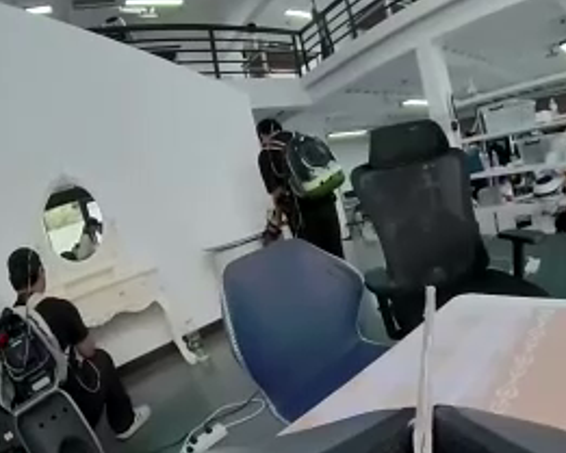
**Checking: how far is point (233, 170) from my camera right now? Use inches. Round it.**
~128 inches

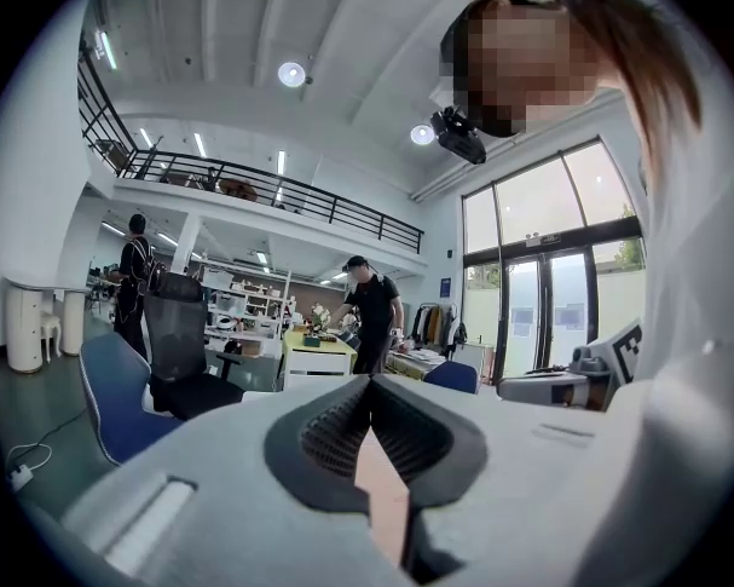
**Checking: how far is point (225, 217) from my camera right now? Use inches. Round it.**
~106 inches

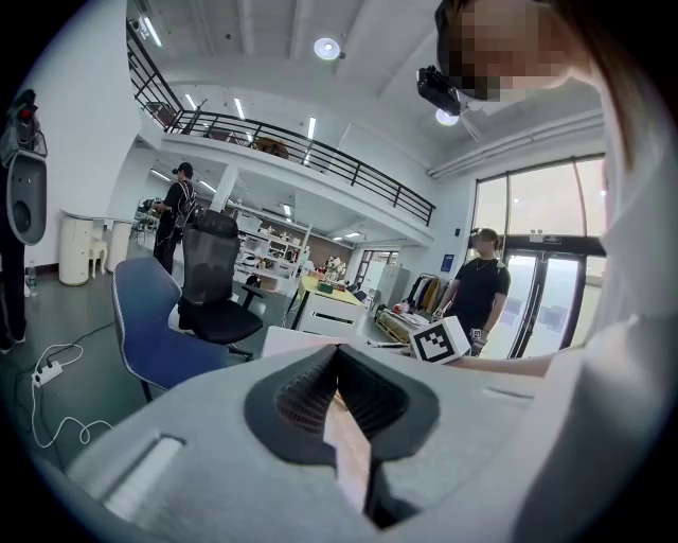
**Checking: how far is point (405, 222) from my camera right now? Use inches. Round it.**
~151 inches

